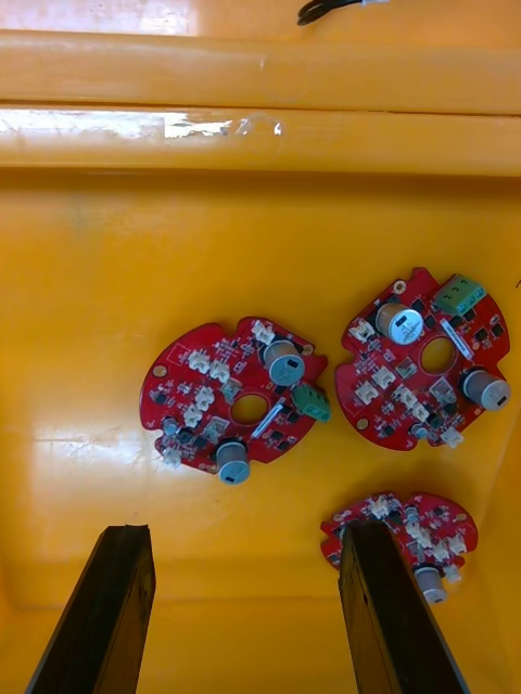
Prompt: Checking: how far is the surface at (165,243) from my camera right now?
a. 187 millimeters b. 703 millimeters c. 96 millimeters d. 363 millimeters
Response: a

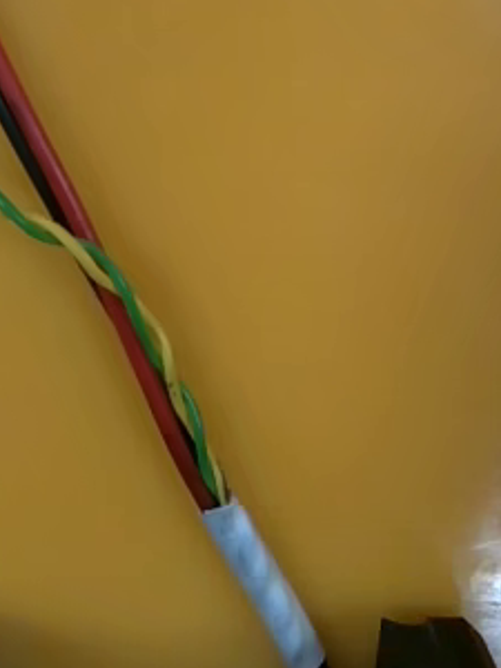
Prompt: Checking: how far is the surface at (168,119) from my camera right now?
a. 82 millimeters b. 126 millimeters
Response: a

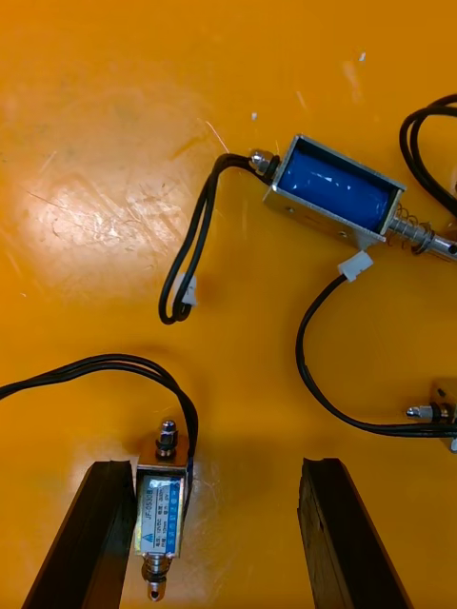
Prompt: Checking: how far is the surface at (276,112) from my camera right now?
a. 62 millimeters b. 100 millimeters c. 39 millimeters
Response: b

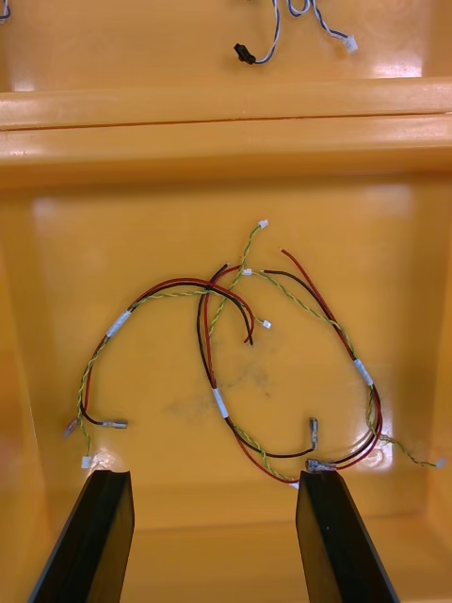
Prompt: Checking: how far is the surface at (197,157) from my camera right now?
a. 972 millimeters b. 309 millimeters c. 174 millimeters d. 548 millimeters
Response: c

